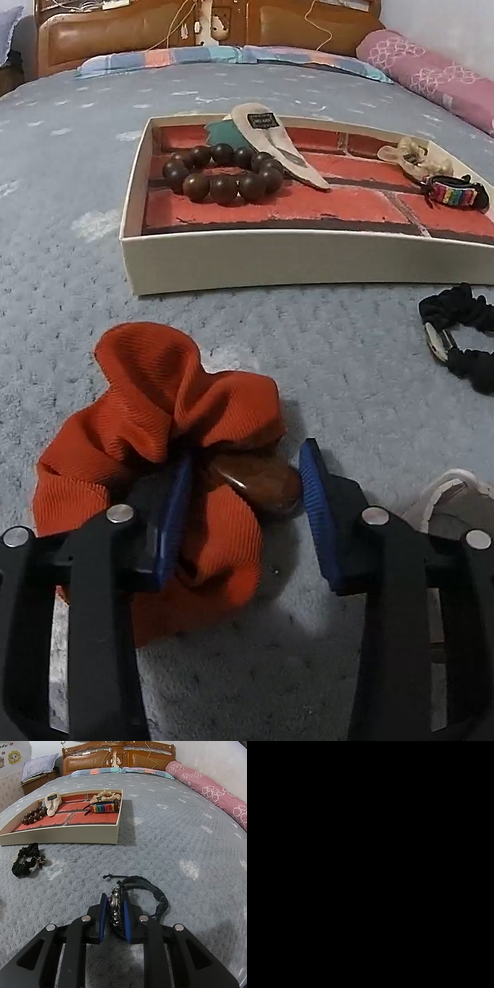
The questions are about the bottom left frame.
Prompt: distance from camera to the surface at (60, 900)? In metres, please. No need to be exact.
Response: ~0.12 m

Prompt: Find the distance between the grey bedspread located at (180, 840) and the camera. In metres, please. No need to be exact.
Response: ~0.20 m

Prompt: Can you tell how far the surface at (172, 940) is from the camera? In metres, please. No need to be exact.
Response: ~0.06 m

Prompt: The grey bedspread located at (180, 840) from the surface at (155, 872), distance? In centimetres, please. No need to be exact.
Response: ~10 cm

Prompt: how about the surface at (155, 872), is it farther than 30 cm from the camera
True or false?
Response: false

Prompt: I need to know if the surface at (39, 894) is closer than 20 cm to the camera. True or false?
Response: true

